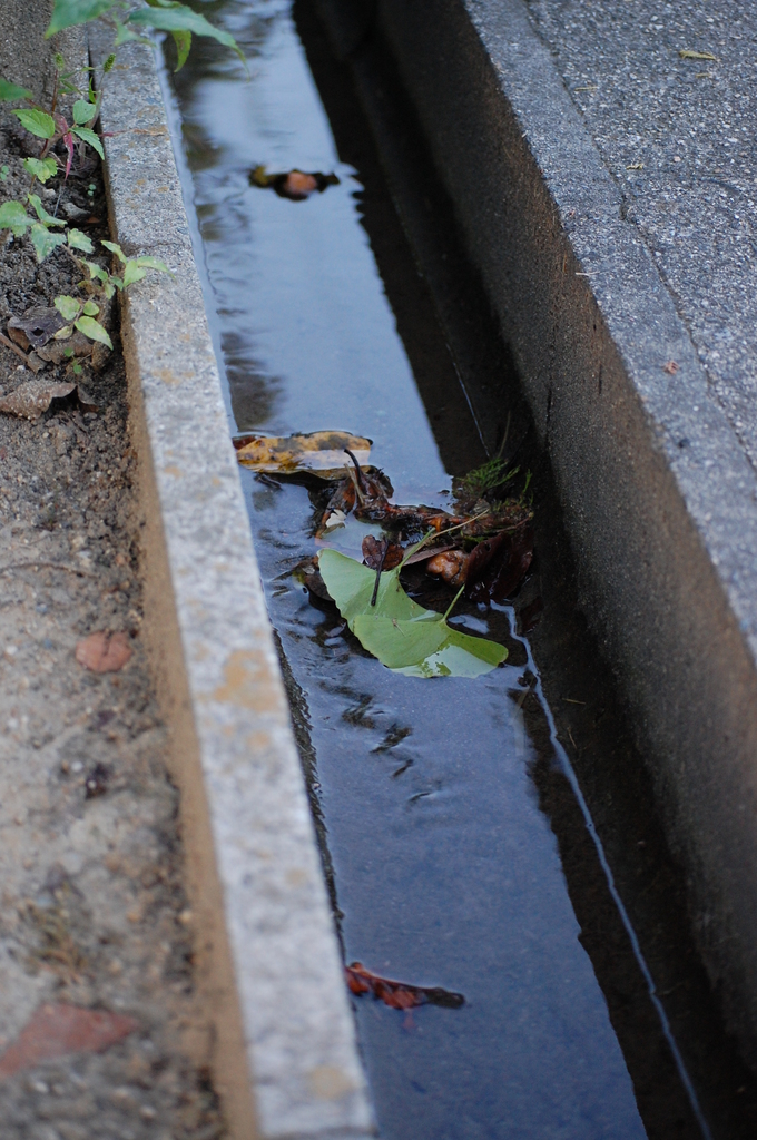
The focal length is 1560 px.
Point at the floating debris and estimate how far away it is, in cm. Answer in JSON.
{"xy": [397, 990], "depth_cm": 60.6}
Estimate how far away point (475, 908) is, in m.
0.629
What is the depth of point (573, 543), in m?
0.728
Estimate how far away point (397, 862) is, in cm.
64.1
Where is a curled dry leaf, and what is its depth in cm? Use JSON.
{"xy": [301, 453], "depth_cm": 79.2}
